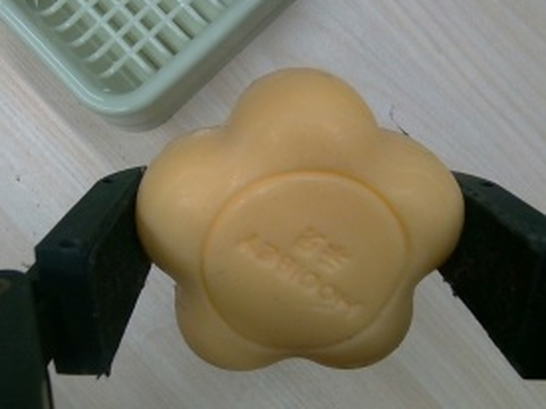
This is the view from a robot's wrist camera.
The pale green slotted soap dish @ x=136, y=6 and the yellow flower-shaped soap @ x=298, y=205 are 14.7 cm apart.
